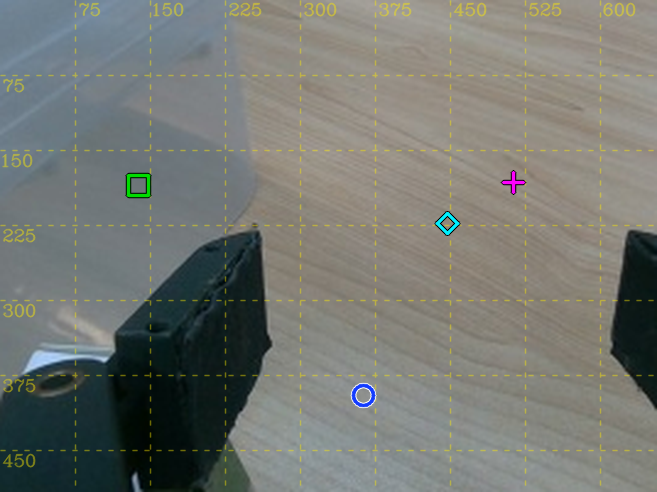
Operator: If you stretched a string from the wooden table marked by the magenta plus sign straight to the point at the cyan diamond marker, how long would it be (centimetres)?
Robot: About 4.3 centimetres.
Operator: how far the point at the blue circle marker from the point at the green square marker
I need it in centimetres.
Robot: About 10.3 centimetres.
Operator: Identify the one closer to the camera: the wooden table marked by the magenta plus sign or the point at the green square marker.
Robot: The point at the green square marker.
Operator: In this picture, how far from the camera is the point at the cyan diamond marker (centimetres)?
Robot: About 23.2 centimetres.
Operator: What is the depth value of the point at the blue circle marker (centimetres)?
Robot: About 18.8 centimetres.
